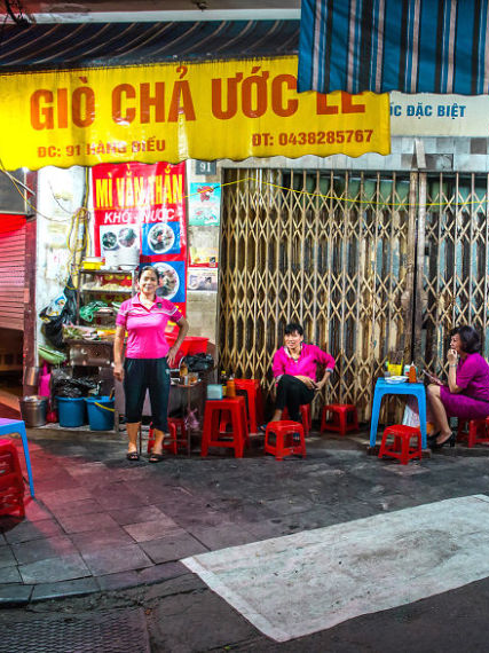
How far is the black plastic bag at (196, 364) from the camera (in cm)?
671.9
